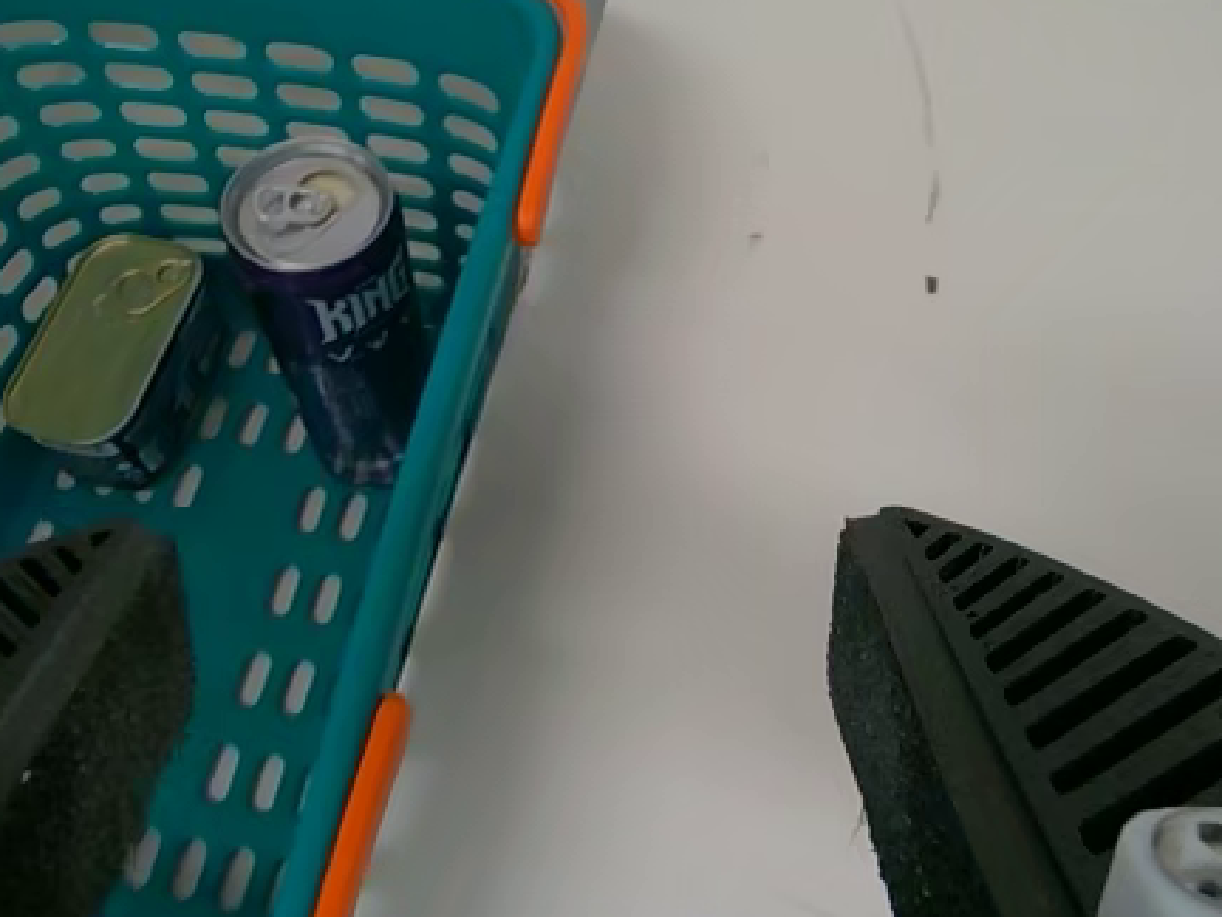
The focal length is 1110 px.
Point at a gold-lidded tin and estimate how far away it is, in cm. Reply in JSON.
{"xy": [111, 377], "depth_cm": 44.5}
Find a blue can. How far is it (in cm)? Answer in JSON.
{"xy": [312, 219], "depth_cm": 34.7}
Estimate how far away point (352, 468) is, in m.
0.459
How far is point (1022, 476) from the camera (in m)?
0.323
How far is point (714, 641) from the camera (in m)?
0.299
